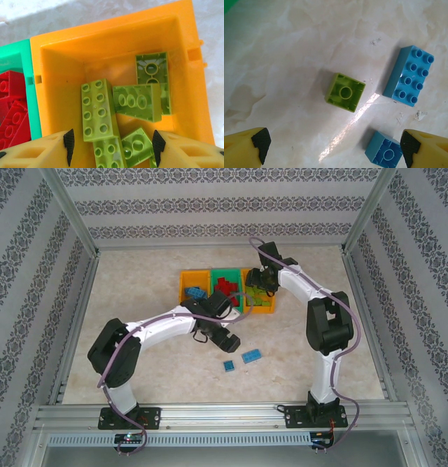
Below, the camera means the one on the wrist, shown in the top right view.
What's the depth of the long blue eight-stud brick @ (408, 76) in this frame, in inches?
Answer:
approximately 6.1 in
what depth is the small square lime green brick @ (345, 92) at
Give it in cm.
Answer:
approximately 14.5 cm
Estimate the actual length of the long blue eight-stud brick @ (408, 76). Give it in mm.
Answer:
approximately 61 mm
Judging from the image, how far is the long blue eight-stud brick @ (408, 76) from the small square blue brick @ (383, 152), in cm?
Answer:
approximately 8.9 cm
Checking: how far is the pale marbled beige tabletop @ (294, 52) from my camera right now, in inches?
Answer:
approximately 5.8 in
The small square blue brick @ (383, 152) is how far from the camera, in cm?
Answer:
approximately 15.2 cm
